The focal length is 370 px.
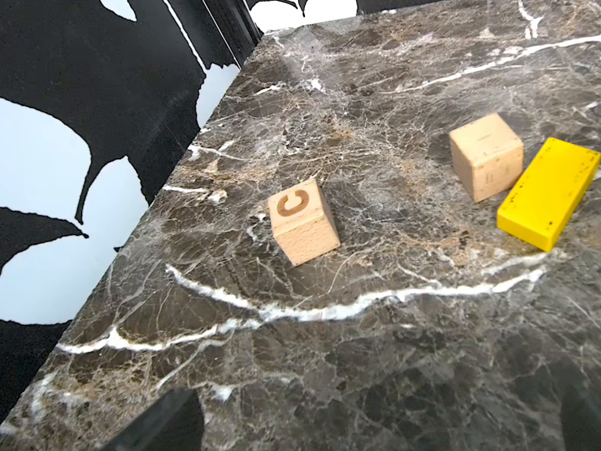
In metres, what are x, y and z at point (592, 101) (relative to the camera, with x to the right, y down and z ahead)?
(0.186, -0.074, 0.199)

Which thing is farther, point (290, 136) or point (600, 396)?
point (290, 136)

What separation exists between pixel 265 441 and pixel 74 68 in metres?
0.30

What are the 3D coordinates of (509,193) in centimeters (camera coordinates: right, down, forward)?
(11.7, -1.7, 18.9)

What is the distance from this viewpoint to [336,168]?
26.0 cm

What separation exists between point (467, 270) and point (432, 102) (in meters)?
0.14

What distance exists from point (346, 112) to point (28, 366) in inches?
10.95

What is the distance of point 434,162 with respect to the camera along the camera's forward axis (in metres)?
0.23

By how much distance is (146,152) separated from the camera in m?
0.38

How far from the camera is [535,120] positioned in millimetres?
209

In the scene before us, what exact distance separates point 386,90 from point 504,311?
0.19m

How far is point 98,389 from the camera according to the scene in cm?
23.5

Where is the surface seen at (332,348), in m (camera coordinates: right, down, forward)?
(0.018, 0.055, 0.187)

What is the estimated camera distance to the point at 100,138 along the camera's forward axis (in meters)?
0.35

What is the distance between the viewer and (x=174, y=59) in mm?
405

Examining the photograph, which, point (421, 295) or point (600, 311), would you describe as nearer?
point (600, 311)

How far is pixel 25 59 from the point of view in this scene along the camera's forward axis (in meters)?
0.30

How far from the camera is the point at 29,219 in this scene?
30.8cm

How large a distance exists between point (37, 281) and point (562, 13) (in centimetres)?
44.4

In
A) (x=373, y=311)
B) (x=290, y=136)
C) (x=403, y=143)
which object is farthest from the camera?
(x=290, y=136)

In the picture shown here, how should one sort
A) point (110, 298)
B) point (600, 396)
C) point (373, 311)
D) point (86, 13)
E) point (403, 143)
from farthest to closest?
point (86, 13) → point (110, 298) → point (403, 143) → point (373, 311) → point (600, 396)

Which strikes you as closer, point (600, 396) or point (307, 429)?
point (600, 396)

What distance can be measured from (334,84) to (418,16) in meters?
0.11
